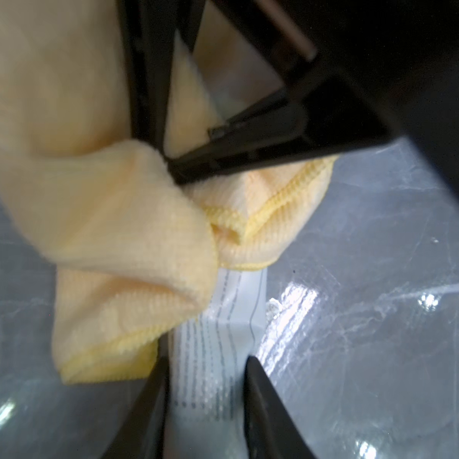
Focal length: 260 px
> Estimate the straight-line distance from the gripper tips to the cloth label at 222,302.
approximately 0.027 m
